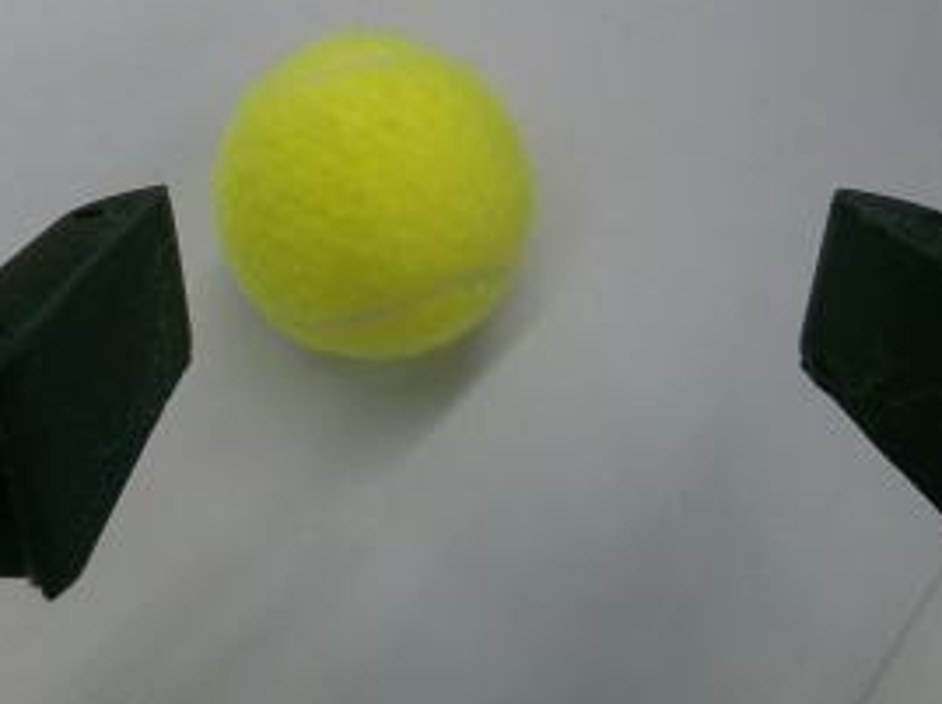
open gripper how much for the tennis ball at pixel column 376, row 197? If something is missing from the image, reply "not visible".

approximately 6.2 centimetres

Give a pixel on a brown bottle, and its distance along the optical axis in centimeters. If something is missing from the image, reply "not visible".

not visible

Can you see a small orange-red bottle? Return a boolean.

false

